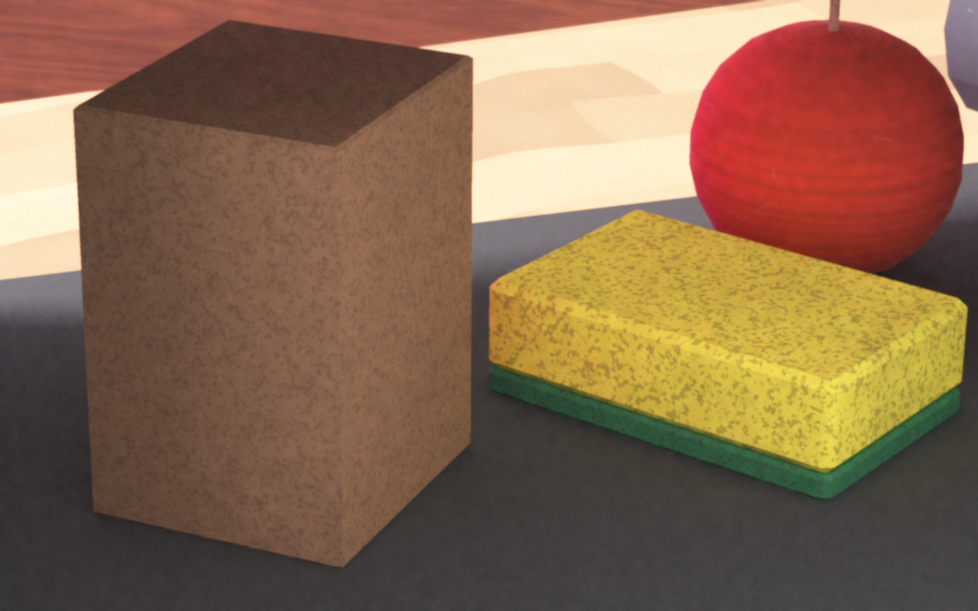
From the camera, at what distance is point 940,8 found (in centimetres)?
148.6

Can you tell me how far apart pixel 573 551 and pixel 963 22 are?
482 mm

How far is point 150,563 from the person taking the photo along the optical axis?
56.1 cm

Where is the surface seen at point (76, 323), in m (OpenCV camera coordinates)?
(-0.098, 0.004, 0.670)

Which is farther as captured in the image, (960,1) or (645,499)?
(960,1)

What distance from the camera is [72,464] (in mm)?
601

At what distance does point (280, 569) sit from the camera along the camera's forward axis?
0.560 metres

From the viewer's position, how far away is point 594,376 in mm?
615

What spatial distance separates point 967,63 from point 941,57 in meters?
0.411

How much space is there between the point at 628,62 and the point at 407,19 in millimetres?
2203

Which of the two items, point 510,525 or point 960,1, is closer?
point 510,525

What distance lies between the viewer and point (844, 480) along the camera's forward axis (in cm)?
59.1

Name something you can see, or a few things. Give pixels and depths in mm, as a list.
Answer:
- box (276, 286): 541 mm

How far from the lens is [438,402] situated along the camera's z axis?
0.590m

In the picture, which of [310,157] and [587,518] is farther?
[587,518]

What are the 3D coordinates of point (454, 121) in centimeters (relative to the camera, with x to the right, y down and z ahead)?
(-0.7, -3.7, 57.3)

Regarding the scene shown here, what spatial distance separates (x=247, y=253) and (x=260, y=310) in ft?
0.039

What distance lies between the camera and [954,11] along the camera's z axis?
3.287 ft
